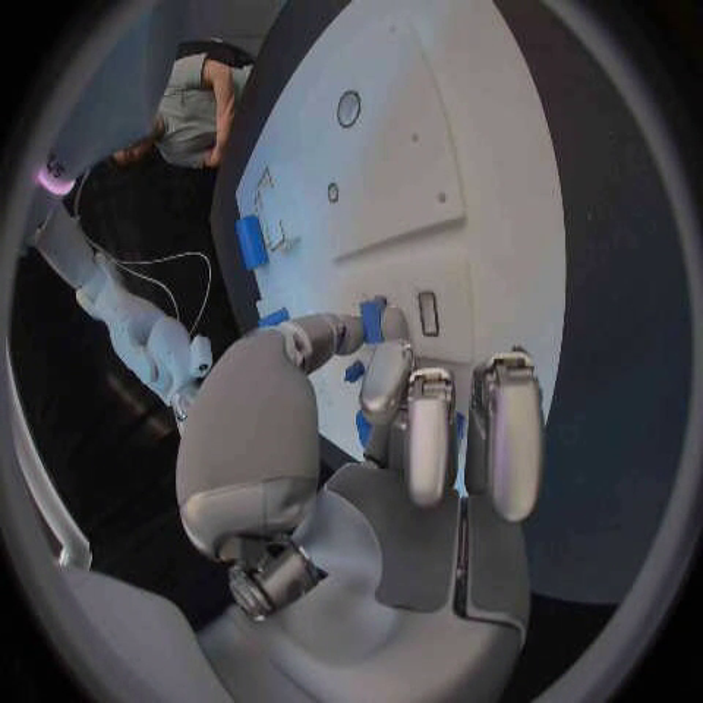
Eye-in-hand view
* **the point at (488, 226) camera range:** 7.9 centimeters
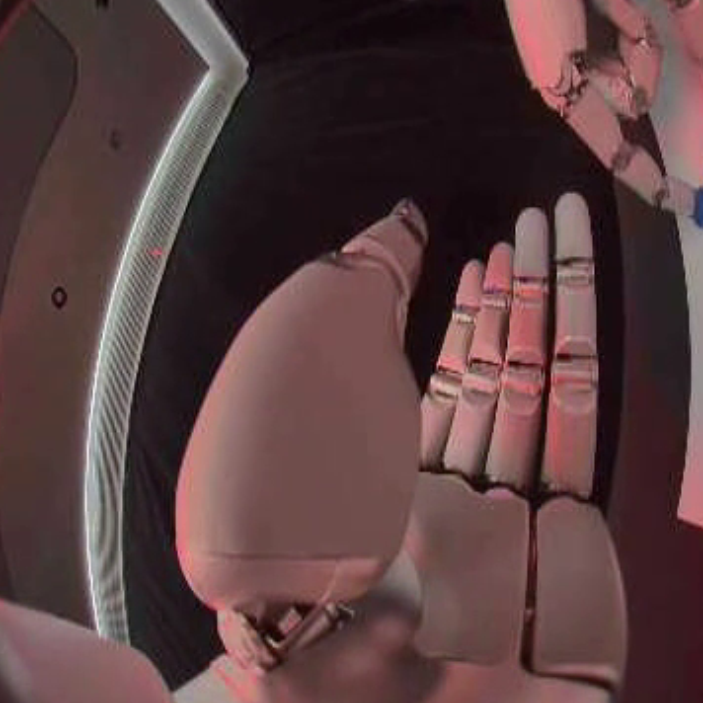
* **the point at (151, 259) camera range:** 111.1 centimeters
